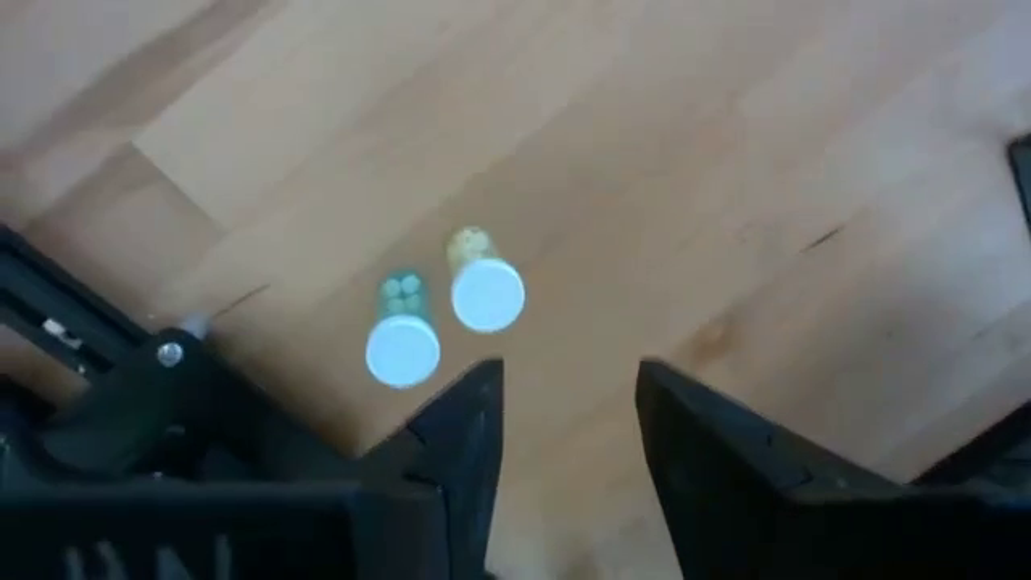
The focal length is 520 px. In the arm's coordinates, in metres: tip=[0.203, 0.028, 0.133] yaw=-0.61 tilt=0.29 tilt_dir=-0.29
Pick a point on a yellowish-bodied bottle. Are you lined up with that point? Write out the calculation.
Yellowish-bodied bottle: at (485, 294)
Spot straight below the gripper: (489, 296)
Gap right in the image ≈ -0.001 m
Gap up in the image ≈ 0.001 m
Image right, in the arm's axes = (cos(yaw), sin(yaw)) = (cos(-0.61), sin(-0.61)) = (0.820, -0.573)
Image up, in the arm's axes = (-sin(yaw), cos(yaw)) = (0.573, 0.820)
Move = gap right × image right + gap up × image up = -0.001 × (0.820, -0.573) + 0.001 × (0.573, 0.820) = (0.000, 0.001) m
Target = tip + move = (0.203, 0.028) + (0.000, 0.001) = (0.203, 0.029) m
Distance to move = √(0.000² + 0.001²) = 0.001 m
Lined up (within 0.02 m)? 0.001 < 0.02, so yes
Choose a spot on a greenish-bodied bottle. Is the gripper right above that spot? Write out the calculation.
Greenish-bodied bottle: at (400, 342)
Spot straight below the gripper: (489, 296)
Gap right in the image ≈ -0.030 m
Gap up in the image ≈ -0.018 m
Image right, in the arm's axes = (cos(yaw), sin(yaw)) = (cos(-0.61), sin(-0.61)) = (0.820, -0.573)
Image up, in the arm's axes = (-sin(yaw), cos(yaw)) = (0.573, 0.820)
Move = gap right × image right + gap up × image up = -0.030 × (0.820, -0.573) + (-0.018) × (0.573, 0.820) = (-0.035, 0.002) m
Target = tip + move = (0.203, 0.028) + (-0.035, 0.002) = (0.168, 0.030) m
Distance to move = √((-0.035)² + 0.002²) = 0.035 m
Lined up (within 0.02 m)? 0.035 ≥ 0.02, so no
